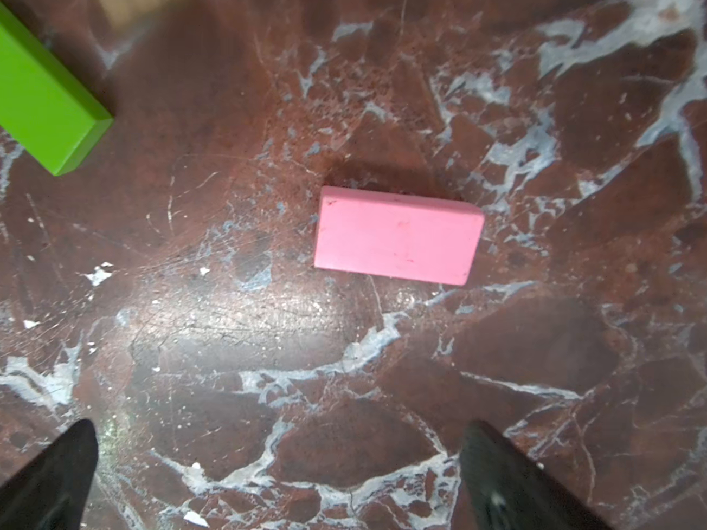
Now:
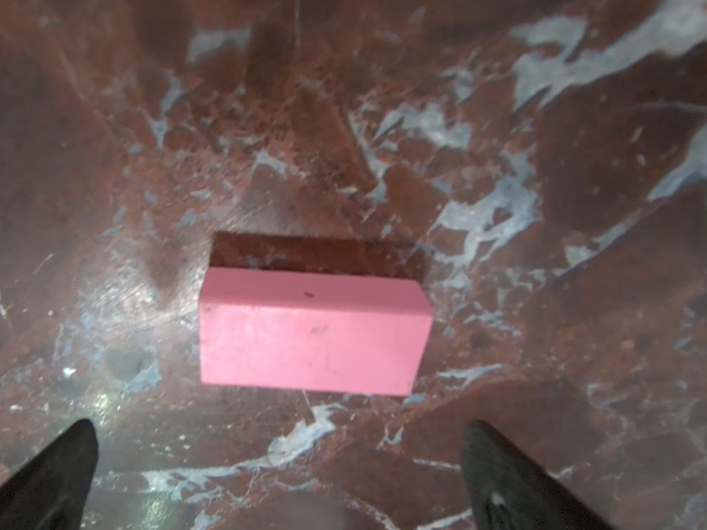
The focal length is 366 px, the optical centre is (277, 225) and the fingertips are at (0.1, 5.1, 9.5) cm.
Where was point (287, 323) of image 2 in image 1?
[381, 216]
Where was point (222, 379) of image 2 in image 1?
[330, 262]
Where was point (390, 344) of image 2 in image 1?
[452, 240]
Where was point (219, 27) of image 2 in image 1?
[354, 21]
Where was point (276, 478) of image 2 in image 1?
[347, 384]
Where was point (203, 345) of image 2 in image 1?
[322, 234]
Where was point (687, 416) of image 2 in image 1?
[687, 340]
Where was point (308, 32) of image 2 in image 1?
[408, 25]
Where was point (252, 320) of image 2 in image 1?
[358, 213]
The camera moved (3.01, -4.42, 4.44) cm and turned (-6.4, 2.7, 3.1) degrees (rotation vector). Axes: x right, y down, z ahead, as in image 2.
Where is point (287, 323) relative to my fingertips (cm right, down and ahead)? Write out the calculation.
Match in image 1: (381, 216)
Lens distortion: small
With the camera's turn undone = (381, 216) rotated by (6.4, -2.7, -3.1) degrees = (362, 170)
Shift in y = 170 - 323 = -153 px
Pixels from centre = 170 - 225 = -55 px
Depth = (focal length * move down - pixels from centre * move ahead) / shift = (366 * (-4.42) - (-55) * 4.44) / (-153) = (-1617.72 - (-244.2)) / (-153) = -1373.52 / (-153) = 9.0 cm
Right of the camera ≈ 0.2 cm
Down from the camera ≈ 2.2 cm
Offset = (right, down, depth) - fingertips = (0.2, 2.2, 9.0) - (0.1, 5.1, 9.5) = (0.1, -2.9, -0.5) cm
Between the fingers? no
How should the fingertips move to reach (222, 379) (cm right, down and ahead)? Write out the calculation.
Match in image 1: (330, 262)
Lens distortion: small
With the camera's turn undone = (330, 262) rotated by (6.4, -2.7, -3.1) degrees = (313, 218)
Shift in y = 218 - 379 = -161 px
Pixels from centre = 218 - 225 = -7 px
Depth = (focal length * move down - pixels from centre * move ahead) / shift = (366 * (-4.42) - (-7) * 4.44) / (-161) = (-1617.72 - (-31.08)) / (-161) = -1586.64 / (-161) = 9.9 cm
Right of the camera ≈ -1.5 cm
Down from the camera ≈ 3.9 cm
Offset = (right, down, depth) - fingertips = (-1.5, 3.9, 9.9) - (0.1, 5.1, 9.5) = (-1.6, -1.2, 0.4) cm
Between the fingers? maybe
